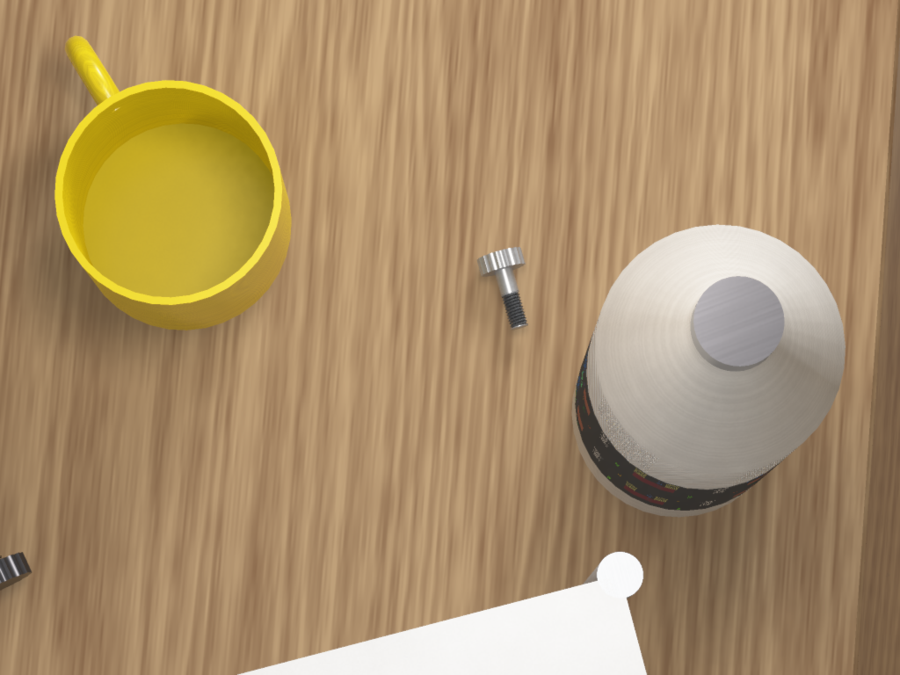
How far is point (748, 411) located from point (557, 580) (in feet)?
0.90

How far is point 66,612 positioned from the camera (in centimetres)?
144.7

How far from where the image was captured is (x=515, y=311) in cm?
145.0

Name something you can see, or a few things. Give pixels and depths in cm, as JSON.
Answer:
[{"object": "bolt", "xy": [506, 281], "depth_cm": 145.0}, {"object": "bottle", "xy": [706, 369], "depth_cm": 117.3}]

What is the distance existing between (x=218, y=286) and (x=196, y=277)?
8.3 cm

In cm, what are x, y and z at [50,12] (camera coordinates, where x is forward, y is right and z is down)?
(147.7, -16.9, -13.8)

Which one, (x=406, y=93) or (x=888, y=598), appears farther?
(x=888, y=598)

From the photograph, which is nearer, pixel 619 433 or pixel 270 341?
pixel 619 433

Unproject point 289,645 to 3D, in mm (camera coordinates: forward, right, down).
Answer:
(1446, -67, 128)

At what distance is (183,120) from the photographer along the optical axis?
4.793ft

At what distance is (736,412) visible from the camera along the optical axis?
3.905 feet

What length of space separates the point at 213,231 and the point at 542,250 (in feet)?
0.46

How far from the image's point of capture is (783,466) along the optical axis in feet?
4.77

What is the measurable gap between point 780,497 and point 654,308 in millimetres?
277

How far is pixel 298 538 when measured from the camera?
1.45m

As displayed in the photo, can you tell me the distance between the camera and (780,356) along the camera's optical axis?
3.865 ft

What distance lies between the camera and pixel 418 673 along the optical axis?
1146 mm

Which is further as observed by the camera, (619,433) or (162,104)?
(162,104)
